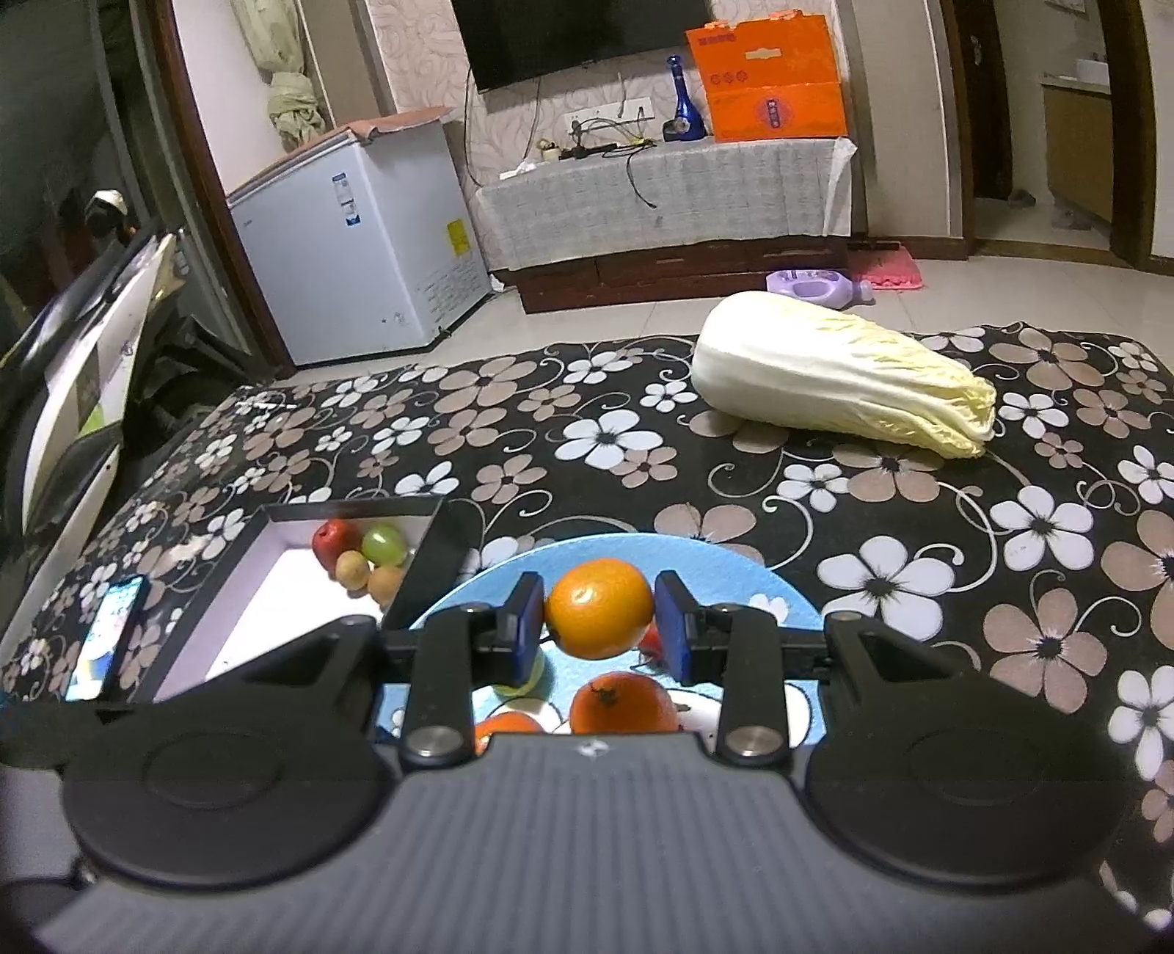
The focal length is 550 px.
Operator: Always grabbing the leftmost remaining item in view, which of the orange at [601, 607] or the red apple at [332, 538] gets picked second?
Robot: the orange
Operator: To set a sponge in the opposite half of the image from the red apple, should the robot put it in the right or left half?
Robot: right
